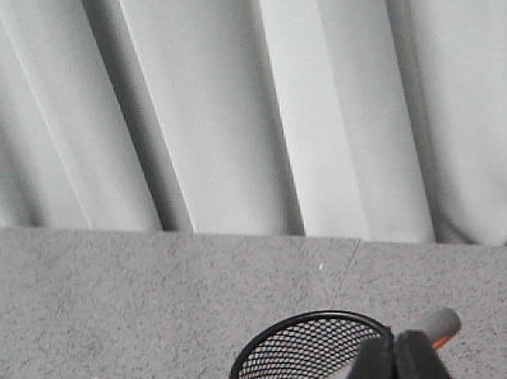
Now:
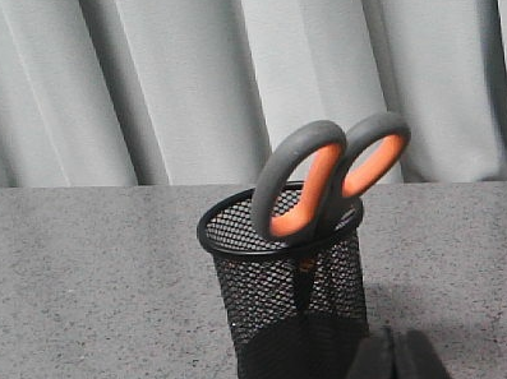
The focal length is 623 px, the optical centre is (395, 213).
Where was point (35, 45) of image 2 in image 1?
[53, 92]
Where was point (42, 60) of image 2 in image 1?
[61, 107]
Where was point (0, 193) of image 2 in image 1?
[21, 235]
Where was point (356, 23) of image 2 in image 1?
[391, 83]
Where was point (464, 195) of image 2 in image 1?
[500, 266]
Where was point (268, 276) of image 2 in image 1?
out of view
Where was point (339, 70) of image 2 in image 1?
[371, 131]
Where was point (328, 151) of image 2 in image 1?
hidden
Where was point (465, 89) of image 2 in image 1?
[503, 148]
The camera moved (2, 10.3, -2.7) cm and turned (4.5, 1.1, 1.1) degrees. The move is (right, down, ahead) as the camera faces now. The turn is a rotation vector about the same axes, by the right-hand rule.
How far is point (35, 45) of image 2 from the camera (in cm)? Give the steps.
In image 1: (53, 92)
Lens distortion: small
With the camera's turn undone = (53, 92) rotated by (-4.5, -1.1, -1.1) degrees = (40, 148)
Shift in y = 148 - 45 = 103 px
Pixels from centre = 148 - 213 = -65 px
Depth = (focal length * move down - pixels from centre * move ahead) / shift = (623 * 10.3 - (-65) * (-2.7)) / 103 = (6416.9 - 175.5) / 103 = 6241.4 / 103 = 60.6 cm
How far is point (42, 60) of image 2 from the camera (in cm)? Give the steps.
In image 1: (61, 107)
Lens distortion: small
With the camera's turn undone = (61, 107) rotated by (-4.5, -1.1, -1.1) degrees = (47, 162)
Shift in y = 162 - 60 = 102 px
Pixels from centre = 162 - 213 = -51 px
Depth = (focal length * move down - pixels from centre * move ahead) / shift = (623 * 10.3 - (-51) * (-2.7)) / 102 = (6416.9 - 137.7) / 102 = 6279.2 / 102 = 61.6 cm
